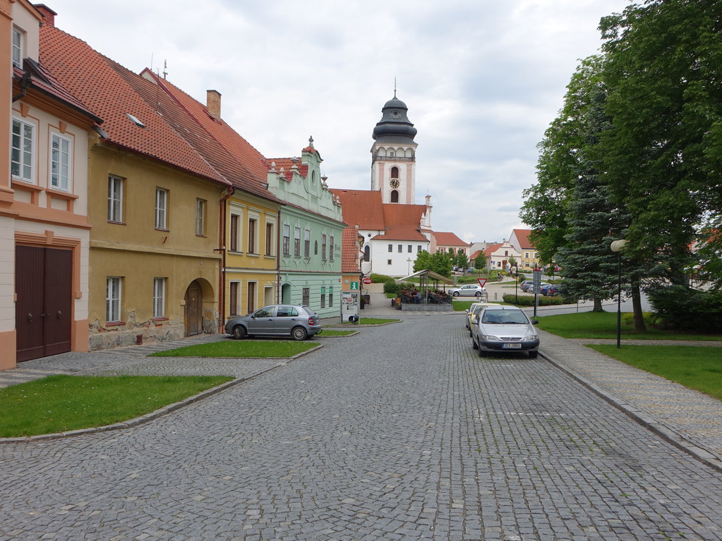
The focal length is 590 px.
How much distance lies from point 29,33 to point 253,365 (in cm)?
986

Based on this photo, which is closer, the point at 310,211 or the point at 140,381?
the point at 140,381

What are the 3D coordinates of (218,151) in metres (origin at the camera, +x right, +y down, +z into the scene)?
(-6.72, -5.59, 27.80)

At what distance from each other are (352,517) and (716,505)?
11.0 feet

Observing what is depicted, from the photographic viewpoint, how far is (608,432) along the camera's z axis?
817 centimetres

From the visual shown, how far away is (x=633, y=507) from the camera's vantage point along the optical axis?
5.22 metres

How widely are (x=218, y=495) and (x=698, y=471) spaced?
511 cm

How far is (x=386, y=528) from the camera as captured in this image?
471 cm

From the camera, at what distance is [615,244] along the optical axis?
18.4 meters

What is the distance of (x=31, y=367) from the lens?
43.5 feet

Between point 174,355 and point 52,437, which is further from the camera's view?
point 174,355

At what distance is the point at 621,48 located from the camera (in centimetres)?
1964

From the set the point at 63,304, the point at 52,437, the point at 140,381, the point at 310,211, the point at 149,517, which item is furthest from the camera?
the point at 310,211

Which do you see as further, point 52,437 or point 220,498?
point 52,437

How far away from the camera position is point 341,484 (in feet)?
19.0

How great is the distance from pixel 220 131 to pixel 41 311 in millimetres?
19307

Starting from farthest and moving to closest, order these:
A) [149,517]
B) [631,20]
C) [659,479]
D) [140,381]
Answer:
1. [631,20]
2. [140,381]
3. [659,479]
4. [149,517]

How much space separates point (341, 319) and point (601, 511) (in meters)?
29.1

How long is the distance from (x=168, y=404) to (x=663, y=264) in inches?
830

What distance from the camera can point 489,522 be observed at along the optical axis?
190 inches

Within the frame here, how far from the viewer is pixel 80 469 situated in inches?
252

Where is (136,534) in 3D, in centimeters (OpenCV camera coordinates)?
(-178, 210, 463)

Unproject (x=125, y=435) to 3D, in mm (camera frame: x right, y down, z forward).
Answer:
(-3173, 2226, 7881)
